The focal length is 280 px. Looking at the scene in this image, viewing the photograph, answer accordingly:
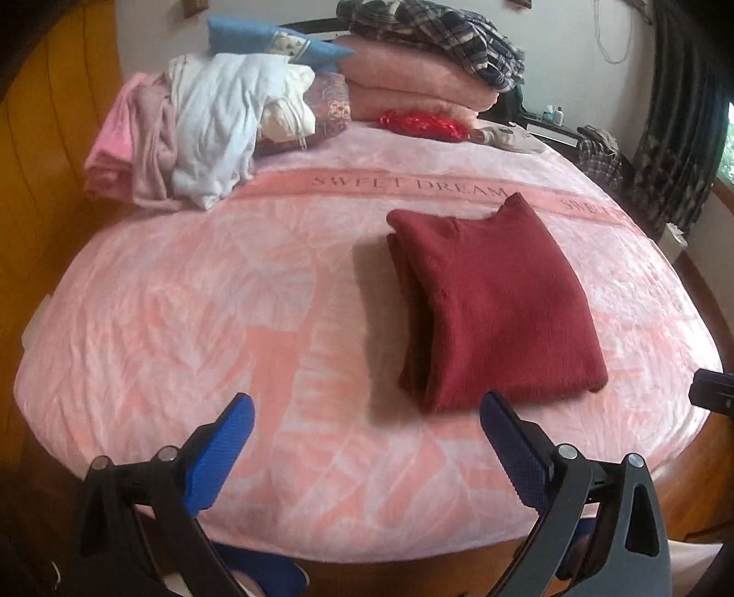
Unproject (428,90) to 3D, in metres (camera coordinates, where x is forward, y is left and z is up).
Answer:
(0.723, -0.212, 0.749)

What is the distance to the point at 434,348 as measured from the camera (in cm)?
23.2

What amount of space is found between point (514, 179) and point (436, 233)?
43.8cm

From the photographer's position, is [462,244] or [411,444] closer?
[411,444]

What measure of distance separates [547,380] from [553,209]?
0.47 m

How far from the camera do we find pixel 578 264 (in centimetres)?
38.1

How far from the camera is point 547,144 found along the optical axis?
51.32 inches

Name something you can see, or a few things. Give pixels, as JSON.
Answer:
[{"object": "blue pillow", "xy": [257, 39]}]

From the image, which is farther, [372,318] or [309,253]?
[309,253]

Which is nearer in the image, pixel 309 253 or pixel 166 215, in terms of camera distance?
pixel 309 253

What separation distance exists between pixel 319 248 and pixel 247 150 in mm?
358

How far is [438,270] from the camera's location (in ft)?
0.90

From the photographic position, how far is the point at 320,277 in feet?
1.19

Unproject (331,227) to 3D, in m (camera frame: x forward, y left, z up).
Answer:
(0.431, 0.054, 0.133)

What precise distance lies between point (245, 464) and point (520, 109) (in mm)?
1737

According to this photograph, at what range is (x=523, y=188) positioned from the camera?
1.785 ft

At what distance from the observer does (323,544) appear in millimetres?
180

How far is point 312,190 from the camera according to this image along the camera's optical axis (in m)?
0.51
